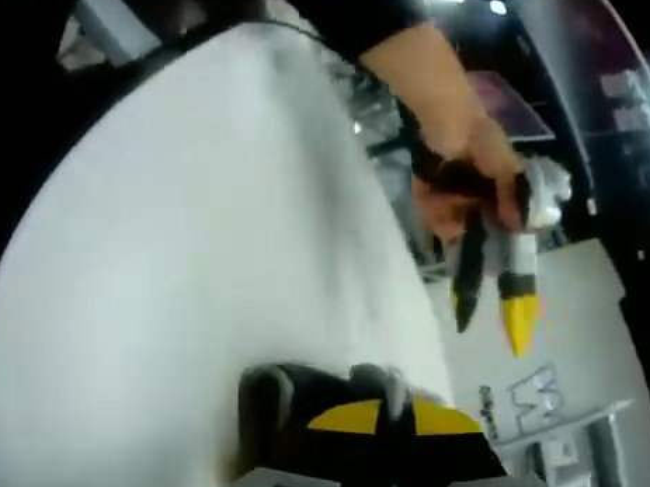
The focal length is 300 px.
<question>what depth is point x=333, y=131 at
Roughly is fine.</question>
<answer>37 cm</answer>
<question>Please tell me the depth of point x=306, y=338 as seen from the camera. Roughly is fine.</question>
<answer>17 cm</answer>
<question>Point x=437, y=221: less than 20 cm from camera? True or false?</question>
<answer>false</answer>
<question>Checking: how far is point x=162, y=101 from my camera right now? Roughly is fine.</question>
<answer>11 cm</answer>
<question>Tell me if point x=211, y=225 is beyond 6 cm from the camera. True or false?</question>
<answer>true</answer>
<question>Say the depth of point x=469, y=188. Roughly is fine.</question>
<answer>24 cm</answer>
